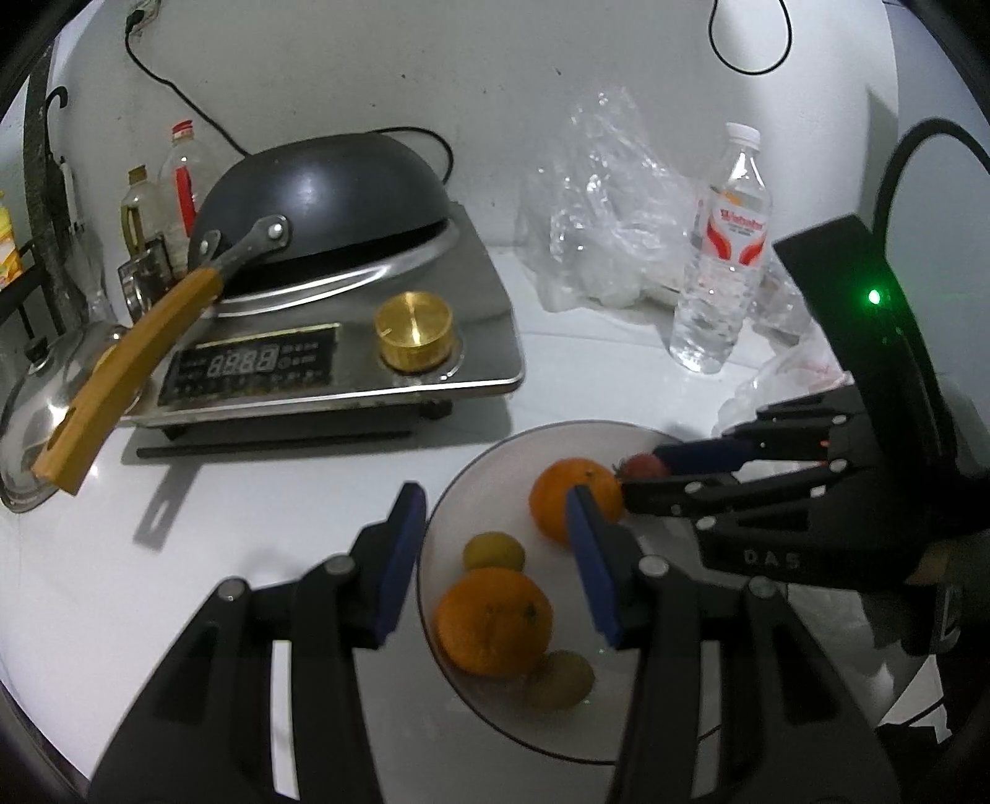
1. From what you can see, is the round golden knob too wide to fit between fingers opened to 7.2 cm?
No.
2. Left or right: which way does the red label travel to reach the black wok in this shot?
Left.
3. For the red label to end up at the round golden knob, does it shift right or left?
Left.
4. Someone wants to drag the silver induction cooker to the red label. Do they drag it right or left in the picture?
Right.
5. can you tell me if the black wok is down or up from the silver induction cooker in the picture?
Up.
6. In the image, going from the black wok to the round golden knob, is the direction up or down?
Down.
